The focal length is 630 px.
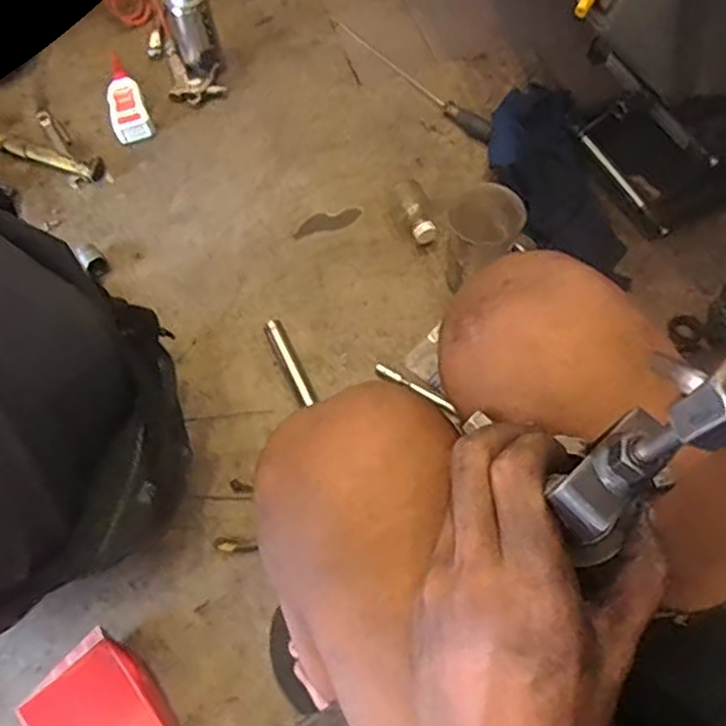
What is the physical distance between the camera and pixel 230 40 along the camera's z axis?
1134 mm

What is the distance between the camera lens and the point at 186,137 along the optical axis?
40.22 inches

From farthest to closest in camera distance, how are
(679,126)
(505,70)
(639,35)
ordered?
(505,70), (679,126), (639,35)

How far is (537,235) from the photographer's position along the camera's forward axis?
0.868m

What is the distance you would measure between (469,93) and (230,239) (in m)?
0.486

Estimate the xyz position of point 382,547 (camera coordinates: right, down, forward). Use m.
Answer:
(0.009, 0.081, 0.274)

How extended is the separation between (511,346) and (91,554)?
444 mm

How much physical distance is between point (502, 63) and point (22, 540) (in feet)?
3.317

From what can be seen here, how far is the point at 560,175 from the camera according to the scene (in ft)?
3.010

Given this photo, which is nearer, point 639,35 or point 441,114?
point 639,35

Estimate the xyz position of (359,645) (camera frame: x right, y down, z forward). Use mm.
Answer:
(-1, 128, 284)

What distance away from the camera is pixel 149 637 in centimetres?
67.3

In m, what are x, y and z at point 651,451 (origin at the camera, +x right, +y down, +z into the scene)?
(0.087, 0.027, 0.189)

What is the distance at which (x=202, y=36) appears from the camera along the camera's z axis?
1023 millimetres

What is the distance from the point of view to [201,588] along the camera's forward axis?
70.0cm

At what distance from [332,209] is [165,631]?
0.609 meters

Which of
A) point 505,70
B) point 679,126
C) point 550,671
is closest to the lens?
point 550,671

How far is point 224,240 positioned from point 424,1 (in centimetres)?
66.9

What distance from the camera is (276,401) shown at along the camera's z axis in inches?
31.16

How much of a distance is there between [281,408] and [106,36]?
836 mm

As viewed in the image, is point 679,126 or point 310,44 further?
point 310,44

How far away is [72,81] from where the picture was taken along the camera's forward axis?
3.607 feet

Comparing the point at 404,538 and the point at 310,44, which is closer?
the point at 404,538
